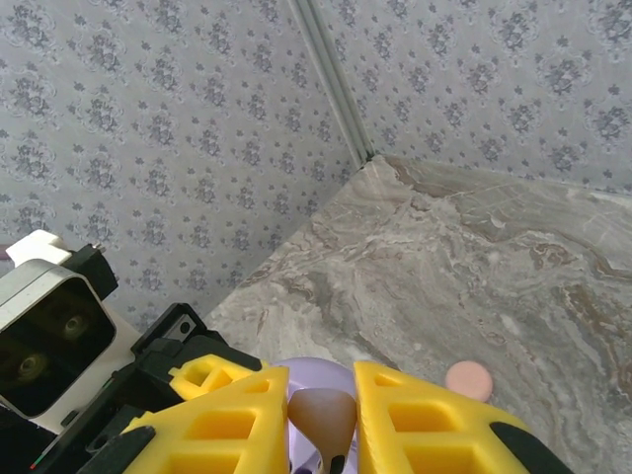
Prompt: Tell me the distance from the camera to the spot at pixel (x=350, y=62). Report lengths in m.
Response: 0.764

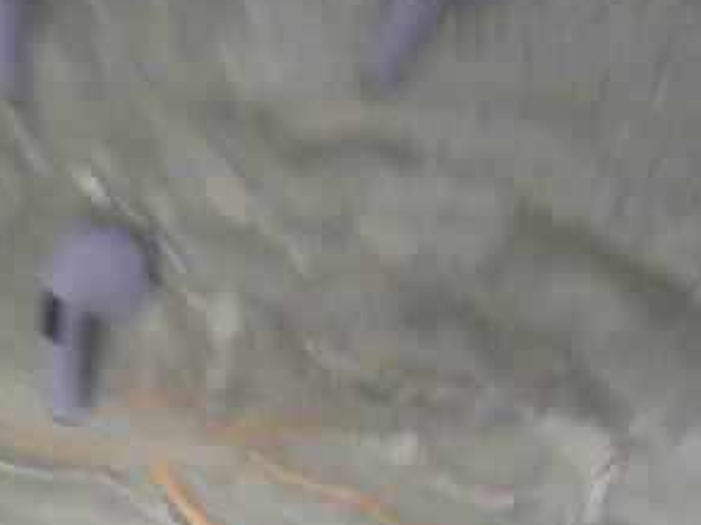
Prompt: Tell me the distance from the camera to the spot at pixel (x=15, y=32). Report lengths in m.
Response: 0.156

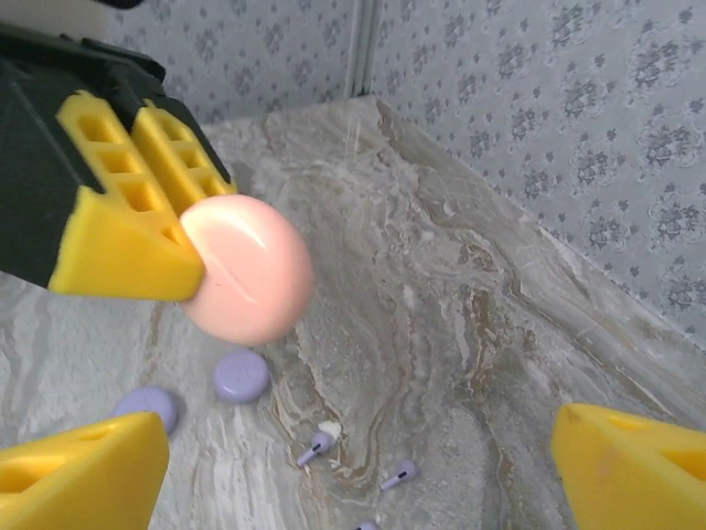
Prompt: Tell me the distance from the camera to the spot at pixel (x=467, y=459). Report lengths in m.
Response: 0.369

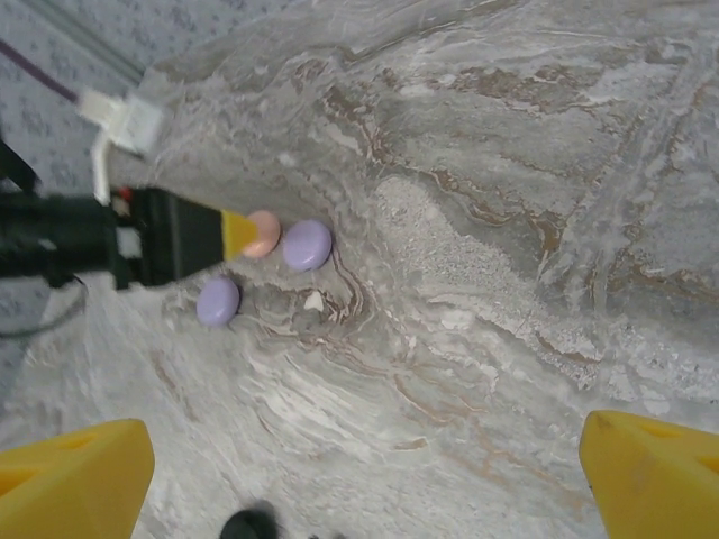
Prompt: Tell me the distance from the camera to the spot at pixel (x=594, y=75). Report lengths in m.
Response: 0.323

